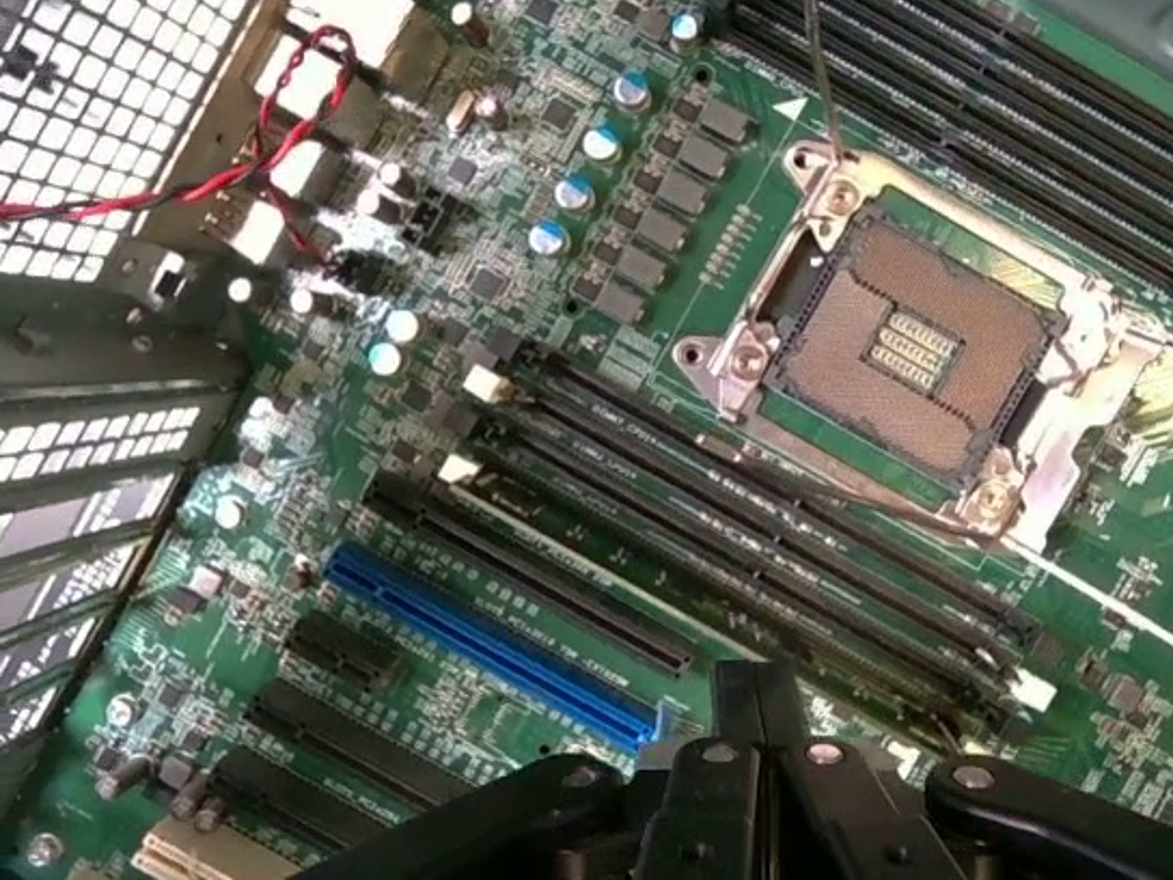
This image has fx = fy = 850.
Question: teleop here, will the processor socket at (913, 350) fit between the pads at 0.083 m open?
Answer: Yes

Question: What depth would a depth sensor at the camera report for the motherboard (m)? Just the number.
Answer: 0.214

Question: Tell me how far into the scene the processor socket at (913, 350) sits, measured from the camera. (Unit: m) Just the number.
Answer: 0.213

